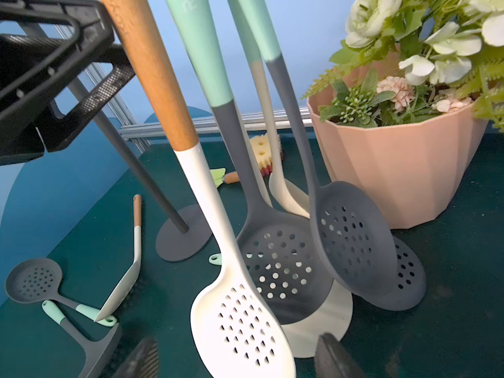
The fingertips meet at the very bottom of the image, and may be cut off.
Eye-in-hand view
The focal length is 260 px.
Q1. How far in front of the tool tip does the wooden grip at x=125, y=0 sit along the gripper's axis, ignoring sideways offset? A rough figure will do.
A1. Approx. 8 cm

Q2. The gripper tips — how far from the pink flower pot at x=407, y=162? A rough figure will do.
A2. Approx. 28 cm

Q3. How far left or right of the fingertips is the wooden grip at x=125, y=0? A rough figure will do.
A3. Left: 5 cm

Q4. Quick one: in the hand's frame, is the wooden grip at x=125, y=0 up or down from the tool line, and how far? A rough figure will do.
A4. Up: 11 cm

